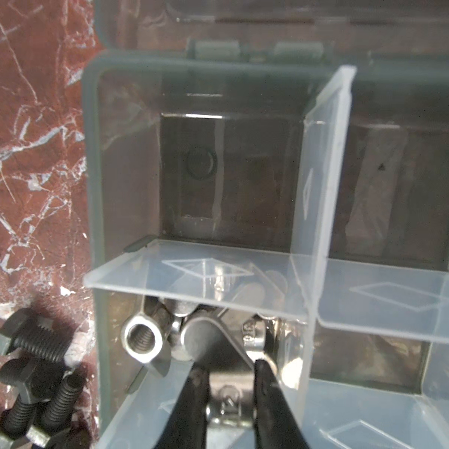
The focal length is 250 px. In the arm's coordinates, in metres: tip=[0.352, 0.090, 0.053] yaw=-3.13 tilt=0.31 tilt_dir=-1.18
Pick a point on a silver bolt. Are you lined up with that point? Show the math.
Silver bolt: pixel (226, 402)
Spot straight below the gripper: (230, 369)
Gap right in the picture ≈ 0.001 m
Gap up in the picture ≈ 0.002 m
Picture right, in the arm's axes = (cos(yaw), sin(yaw)) = (cos(-3.13), sin(-3.13)) = (-1.000, -0.012)
Picture up, in the arm's axes = (-sin(yaw), cos(yaw)) = (0.012, -1.000)
Move = gap right × picture right + gap up × picture up = 0.001 × (-1.000, -0.012) + 0.002 × (0.012, -1.000) = (-0.001, -0.002) m
New position = tip + move = (0.352, 0.090) + (-0.001, -0.002) = (0.351, 0.088) m
Distance to move = √((-0.001)² + (-0.002)²) = 0.002 m
Lined up (within 0.02 m)? 0.002 < 0.02, so yes
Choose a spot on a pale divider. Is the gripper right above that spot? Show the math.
Pale divider: pixel (200, 272)
Spot straight below the gripper: (230, 369)
Gap right in the picture ≈ -0.012 m
Gap up in the picture ≈ 0.034 m
Picture right, in the arm's axes = (cos(yaw), sin(yaw)) = (cos(-3.13), sin(-3.13)) = (-1.000, -0.012)
Picture up, in the arm's axes = (-sin(yaw), cos(yaw)) = (0.012, -1.000)
Move = gap right × picture right + gap up × picture up = -0.012 × (-1.000, -0.012) + 0.034 × (0.012, -1.000) = (0.012, -0.034) m
New position = tip + move = (0.352, 0.090) + (0.012, -0.034) = (0.364, 0.056) m
Distance to move = √(0.012² + (-0.034)²) = 0.036 m
Lined up (within 0.02 m)? 0.036 ≥ 0.02, so no
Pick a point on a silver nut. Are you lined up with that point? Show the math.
Silver nut: pixel (143, 342)
Spot straight below the gripper: (230, 369)
Gap right in the picture ≈ -0.038 m
Gap up in the picture ≈ 0.002 m
Picture right, in the arm's axes = (cos(yaw), sin(yaw)) = (cos(-3.13), sin(-3.13)) = (-1.000, -0.012)
Picture up, in the arm's axes = (-sin(yaw), cos(yaw)) = (0.012, -1.000)
Move = gap right × picture right + gap up × picture up = -0.038 × (-1.000, -0.012) + 0.002 × (0.012, -1.000) = (0.038, -0.002) m
New position = tip + move = (0.352, 0.090) + (0.038, -0.002) = (0.390, 0.088) m
Distance to move = √(0.038² + (-0.002)²) = 0.038 m
Lined up (within 0.02 m)? 0.038 ≥ 0.02, so no
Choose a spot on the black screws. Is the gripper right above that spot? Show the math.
Black screws: pixel (33, 342)
Spot straight below the gripper: (230, 369)
Gap right in the picture ≈ -0.116 m
Gap up in the picture ≈ -0.020 m (measured parallel to the ground, though from here the point appears above the landing spot)
Picture right, in the arm's axes = (cos(yaw), sin(yaw)) = (cos(-3.13), sin(-3.13)) = (-1.000, -0.012)
Picture up, in the arm's axes = (-sin(yaw), cos(yaw)) = (0.012, -1.000)
Move = gap right × picture right + gap up × picture up = -0.116 × (-1.000, -0.012) + (-0.020) × (0.012, -1.000) = (0.116, 0.021) m
New position = tip + move = (0.352, 0.090) + (0.116, 0.021) = (0.468, 0.111) m
Distance to move = √(0.116² + 0.021²) = 0.118 m
Lined up (within 0.02 m)? 0.118 ≥ 0.02, so no
